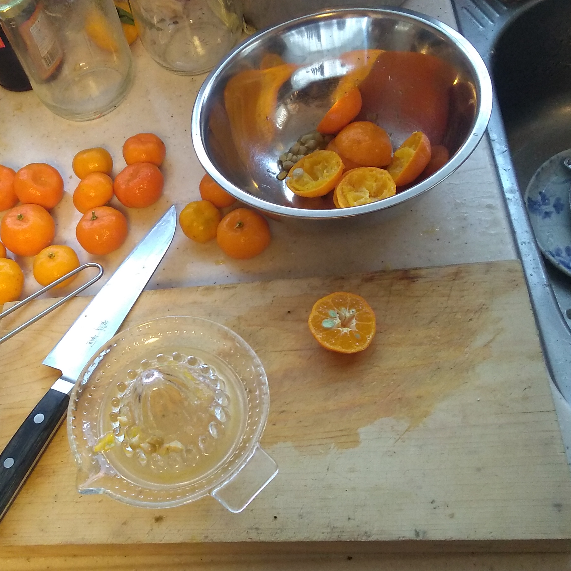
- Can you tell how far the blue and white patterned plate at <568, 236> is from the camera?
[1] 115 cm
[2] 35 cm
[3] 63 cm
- [3]
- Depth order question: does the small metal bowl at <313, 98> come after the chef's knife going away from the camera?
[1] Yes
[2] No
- [1]
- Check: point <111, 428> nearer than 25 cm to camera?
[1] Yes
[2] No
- [2]
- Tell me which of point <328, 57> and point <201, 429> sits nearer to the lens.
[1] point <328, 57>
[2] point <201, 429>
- [2]
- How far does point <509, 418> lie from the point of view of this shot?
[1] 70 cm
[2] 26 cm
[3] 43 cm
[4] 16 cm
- [3]
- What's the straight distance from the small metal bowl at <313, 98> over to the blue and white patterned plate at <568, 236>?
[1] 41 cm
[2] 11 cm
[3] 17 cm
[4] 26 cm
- [4]
